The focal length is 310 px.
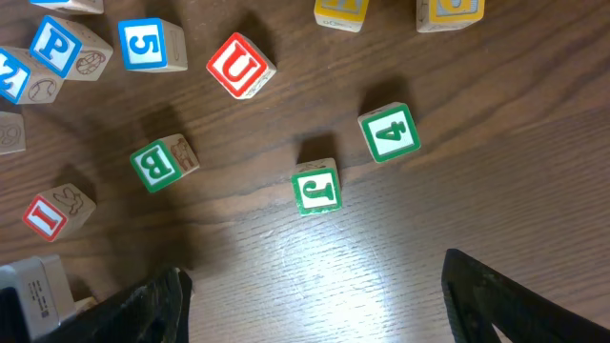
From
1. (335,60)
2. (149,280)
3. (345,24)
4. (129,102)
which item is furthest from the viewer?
(129,102)

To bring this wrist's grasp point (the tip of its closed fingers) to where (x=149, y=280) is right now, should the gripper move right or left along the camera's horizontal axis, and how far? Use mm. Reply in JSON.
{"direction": "left", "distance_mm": 40}

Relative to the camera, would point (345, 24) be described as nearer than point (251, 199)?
Yes

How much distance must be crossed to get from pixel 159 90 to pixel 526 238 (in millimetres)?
300

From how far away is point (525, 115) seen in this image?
212 mm

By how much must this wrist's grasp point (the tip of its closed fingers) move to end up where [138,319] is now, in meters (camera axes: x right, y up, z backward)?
(-0.039, -0.001, 0.021)

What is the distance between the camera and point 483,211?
0.756 ft

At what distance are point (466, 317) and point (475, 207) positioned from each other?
17.0 cm

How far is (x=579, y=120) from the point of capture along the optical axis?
20.9 cm

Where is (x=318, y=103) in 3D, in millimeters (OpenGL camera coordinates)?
(12, 48, -224)

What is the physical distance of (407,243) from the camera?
0.24 meters

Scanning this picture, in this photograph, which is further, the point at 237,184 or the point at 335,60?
the point at 237,184

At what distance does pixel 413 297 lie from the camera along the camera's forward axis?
25.4 centimetres

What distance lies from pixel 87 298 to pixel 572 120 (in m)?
0.42

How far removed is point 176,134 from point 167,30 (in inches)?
2.87

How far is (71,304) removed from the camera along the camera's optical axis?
185 mm

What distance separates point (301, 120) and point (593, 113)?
0.652 ft

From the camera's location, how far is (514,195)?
0.740 ft

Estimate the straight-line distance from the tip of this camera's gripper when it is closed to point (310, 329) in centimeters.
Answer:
20.6

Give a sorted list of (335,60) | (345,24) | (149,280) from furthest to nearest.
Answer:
(335,60)
(345,24)
(149,280)

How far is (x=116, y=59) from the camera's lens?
0.23 metres

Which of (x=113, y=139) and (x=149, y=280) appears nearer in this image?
(x=149, y=280)

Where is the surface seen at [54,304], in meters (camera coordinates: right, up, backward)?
(-0.140, -0.077, -0.174)

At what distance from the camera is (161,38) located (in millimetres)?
194

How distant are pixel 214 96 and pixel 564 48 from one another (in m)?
0.24

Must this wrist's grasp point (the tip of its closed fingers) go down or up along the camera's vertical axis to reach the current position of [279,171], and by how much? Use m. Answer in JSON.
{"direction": "up", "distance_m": 0.033}

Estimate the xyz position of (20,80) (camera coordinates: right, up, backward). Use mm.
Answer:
(-194, 62, -212)
